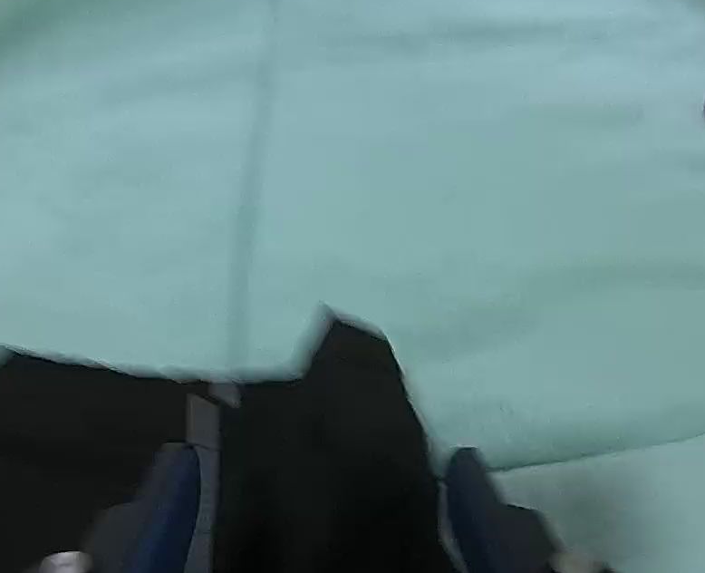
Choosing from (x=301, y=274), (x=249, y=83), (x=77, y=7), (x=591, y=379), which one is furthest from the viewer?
(x=77, y=7)

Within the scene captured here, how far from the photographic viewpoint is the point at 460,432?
0.20 m

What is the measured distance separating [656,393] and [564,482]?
0.182 feet

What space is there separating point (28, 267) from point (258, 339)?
0.529ft

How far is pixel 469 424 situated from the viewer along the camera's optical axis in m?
0.20

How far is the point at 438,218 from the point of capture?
275 millimetres

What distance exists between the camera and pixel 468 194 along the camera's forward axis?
0.28 m

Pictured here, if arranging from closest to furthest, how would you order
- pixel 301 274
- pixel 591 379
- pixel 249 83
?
pixel 591 379
pixel 301 274
pixel 249 83

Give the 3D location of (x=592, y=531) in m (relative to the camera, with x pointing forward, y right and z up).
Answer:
(0.168, 0.084, -0.083)

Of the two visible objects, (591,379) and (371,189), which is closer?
(591,379)

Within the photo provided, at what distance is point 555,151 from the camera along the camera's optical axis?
295mm

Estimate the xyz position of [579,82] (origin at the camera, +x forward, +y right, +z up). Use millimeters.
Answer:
(337, 152, 138)

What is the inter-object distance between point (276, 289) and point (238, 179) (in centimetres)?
9.1

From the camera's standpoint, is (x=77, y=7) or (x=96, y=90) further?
(x=77, y=7)

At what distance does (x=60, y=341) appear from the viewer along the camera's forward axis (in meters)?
0.25

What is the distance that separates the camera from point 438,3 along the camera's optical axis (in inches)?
16.70

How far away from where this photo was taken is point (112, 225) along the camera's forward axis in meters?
0.30

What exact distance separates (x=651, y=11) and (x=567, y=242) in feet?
1.00

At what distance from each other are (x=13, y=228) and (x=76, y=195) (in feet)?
0.16

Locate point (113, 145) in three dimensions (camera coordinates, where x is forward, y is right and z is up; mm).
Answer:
(361, -167, 101)

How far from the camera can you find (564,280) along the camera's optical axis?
239 mm

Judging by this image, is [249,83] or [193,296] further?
[249,83]

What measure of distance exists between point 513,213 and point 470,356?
8.6cm
